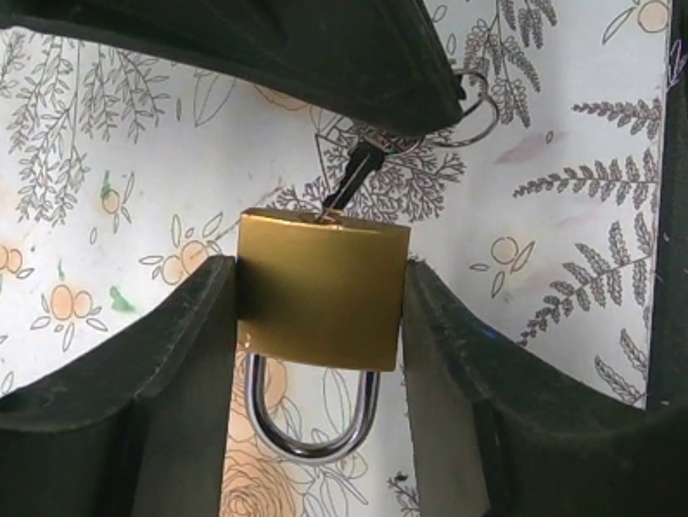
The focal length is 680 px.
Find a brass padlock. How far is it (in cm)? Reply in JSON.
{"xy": [318, 274], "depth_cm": 14.2}
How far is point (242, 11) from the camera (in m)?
0.119
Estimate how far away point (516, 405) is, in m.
0.072
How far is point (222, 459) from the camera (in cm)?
12.4
